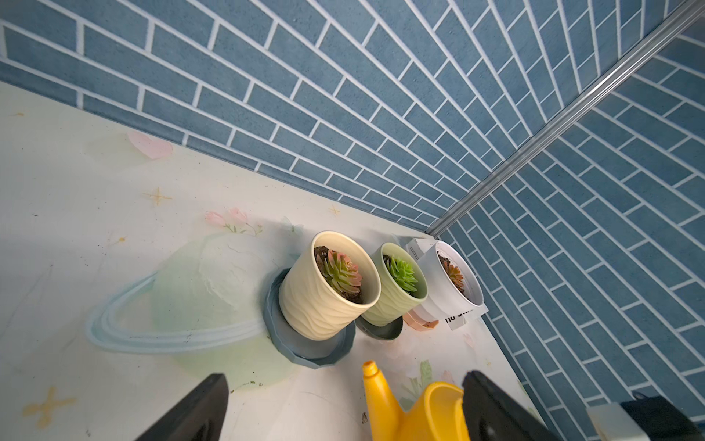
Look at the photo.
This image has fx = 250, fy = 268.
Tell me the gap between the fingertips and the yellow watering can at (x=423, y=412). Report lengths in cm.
Roughly 18.1 centimeters.
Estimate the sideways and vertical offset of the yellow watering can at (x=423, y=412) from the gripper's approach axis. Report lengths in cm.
Right 7.3 centimeters / down 14.9 centimeters.
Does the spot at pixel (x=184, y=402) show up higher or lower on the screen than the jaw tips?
Lower.
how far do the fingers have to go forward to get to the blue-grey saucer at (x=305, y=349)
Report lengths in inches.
Roughly 6.0 inches.
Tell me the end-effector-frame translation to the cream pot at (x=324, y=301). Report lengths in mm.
Left 22 millimeters / down 92 millimeters / forward 146 millimeters.
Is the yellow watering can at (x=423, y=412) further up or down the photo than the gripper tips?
Down.
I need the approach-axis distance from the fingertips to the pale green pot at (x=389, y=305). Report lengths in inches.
Roughly 8.8 inches.
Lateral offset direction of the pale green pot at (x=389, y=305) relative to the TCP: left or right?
Right.
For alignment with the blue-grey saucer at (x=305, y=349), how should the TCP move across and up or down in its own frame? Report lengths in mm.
Left 48 millimeters / down 167 millimeters.
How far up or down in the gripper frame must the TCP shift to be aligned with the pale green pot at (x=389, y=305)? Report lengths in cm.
Down 16.6 centimeters.
